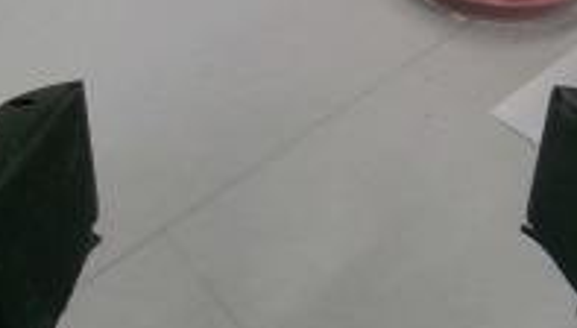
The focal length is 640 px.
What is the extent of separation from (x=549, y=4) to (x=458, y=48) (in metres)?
0.031

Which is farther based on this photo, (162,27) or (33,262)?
(162,27)

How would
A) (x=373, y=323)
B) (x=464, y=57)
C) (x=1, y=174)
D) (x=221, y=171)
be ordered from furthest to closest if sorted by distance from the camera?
(x=464, y=57)
(x=221, y=171)
(x=373, y=323)
(x=1, y=174)

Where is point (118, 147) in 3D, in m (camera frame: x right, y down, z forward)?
(-0.050, -0.005, 0.184)

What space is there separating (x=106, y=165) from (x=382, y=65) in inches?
3.54

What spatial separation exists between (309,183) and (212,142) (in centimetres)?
3.2

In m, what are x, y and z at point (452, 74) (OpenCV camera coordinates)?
(0.051, -0.028, 0.199)

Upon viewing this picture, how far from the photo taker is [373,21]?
0.701 ft

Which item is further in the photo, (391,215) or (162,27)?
(162,27)

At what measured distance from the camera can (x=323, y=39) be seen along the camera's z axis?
209 mm

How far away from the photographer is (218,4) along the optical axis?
22.0 centimetres

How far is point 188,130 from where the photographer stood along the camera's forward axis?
0.188 metres

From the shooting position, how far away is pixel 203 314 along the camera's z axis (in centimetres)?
15.4

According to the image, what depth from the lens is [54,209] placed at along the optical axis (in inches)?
3.54

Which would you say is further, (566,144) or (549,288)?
(549,288)

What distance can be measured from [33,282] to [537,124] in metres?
0.151

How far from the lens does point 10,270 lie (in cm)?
7.6

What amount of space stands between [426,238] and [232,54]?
8.7 centimetres

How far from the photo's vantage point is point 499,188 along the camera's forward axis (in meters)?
0.174

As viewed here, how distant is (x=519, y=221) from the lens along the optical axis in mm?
168

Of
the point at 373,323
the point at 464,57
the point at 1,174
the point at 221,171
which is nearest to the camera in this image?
the point at 1,174

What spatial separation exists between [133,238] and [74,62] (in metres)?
0.071

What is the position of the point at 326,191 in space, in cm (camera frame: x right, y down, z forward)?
(1.0, 0.8, 17.5)
